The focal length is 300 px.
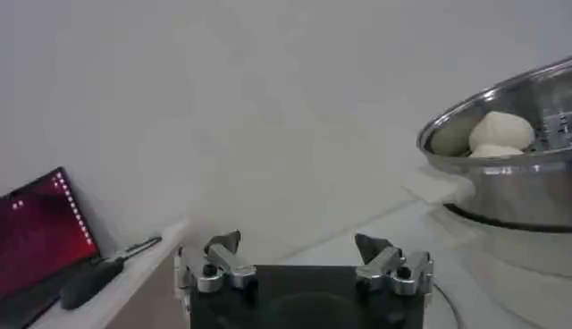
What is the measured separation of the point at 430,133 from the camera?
1.375 ft

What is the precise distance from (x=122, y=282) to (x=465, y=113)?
61.8 cm

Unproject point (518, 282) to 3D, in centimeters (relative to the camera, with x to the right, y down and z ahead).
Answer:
(24.9, 12.5, 31.1)

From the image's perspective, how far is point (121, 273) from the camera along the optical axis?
0.55 metres

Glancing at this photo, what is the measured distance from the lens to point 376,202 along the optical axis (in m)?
0.70

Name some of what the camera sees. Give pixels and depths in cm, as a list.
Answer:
- steamer (509,180): 25.3 cm

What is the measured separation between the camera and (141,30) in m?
0.64

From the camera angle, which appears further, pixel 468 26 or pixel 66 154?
pixel 66 154

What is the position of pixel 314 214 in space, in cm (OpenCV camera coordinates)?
(7.4, 11.9, 71.8)

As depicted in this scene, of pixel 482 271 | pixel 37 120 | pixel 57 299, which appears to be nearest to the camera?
pixel 482 271

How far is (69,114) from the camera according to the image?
2.299 feet

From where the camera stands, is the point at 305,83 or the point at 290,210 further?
the point at 290,210

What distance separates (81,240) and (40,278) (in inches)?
5.73

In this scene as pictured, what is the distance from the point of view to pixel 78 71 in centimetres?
67.5

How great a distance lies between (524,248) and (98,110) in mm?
812

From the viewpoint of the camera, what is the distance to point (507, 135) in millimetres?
382

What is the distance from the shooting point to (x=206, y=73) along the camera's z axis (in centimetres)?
65.2

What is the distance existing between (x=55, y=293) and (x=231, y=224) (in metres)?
0.38
